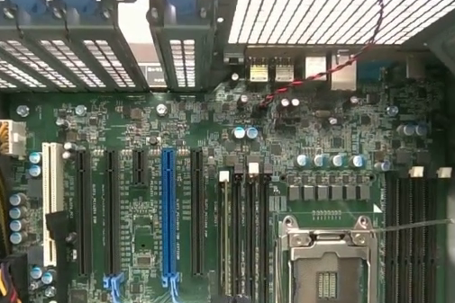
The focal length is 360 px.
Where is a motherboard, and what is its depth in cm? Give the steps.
Position in the image: (198, 199)
Opposite edges: (12, 229), (442, 211)
Span in pixels = √((442 - 12)² + (229 - 211)²) = 430 px
True span ≈ 31.5 cm
Depth = focal length · true span / span in pixels = 360 · 31.5 / 430 = 26.4 cm
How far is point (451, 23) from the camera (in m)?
0.189
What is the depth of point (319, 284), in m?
0.260
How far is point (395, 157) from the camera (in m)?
0.260
